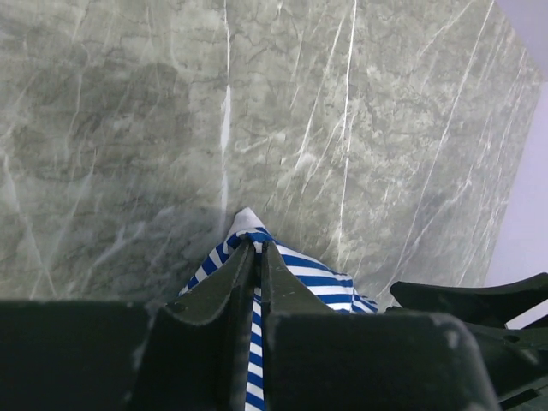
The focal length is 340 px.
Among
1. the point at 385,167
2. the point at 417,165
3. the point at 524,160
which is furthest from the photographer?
the point at 524,160

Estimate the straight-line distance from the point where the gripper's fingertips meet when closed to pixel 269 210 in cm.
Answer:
5.9

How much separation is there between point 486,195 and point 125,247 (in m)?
0.533

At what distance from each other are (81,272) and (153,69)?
0.091m

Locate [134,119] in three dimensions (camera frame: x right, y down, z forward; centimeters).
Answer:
(-5.8, -3.7, 14.0)

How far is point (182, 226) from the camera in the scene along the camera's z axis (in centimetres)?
16.8

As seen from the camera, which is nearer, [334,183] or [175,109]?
[175,109]

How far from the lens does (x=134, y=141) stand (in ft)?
0.467

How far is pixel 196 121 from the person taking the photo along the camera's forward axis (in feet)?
0.522

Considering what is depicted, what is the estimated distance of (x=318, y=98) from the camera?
8.29 inches

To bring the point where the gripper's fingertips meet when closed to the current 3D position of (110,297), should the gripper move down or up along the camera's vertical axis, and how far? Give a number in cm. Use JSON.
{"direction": "down", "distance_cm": 2.3}

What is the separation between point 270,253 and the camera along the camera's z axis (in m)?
0.126

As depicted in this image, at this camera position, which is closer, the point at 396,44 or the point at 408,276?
the point at 396,44

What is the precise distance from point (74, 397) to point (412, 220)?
0.357 metres

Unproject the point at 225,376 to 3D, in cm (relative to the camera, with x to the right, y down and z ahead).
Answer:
(-1.1, 4.0, 7.9)

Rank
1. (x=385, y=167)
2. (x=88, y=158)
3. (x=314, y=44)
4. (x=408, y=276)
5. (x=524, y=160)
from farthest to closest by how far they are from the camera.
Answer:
1. (x=524, y=160)
2. (x=408, y=276)
3. (x=385, y=167)
4. (x=314, y=44)
5. (x=88, y=158)

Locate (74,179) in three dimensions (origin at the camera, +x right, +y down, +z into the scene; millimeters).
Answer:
(-78, -11, 130)

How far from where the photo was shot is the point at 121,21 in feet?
0.419

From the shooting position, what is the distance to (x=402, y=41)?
257mm

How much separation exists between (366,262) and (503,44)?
0.331m

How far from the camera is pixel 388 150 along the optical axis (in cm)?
28.2

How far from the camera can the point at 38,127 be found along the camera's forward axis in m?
0.119

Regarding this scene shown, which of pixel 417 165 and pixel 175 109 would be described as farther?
pixel 417 165

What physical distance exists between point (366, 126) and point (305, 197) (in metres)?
0.078

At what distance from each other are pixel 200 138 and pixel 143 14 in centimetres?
5.5

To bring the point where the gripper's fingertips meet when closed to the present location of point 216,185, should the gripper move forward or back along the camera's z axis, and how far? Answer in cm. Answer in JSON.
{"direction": "forward", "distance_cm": 2.6}

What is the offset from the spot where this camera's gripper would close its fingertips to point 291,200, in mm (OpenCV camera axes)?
(18, -22, 67)
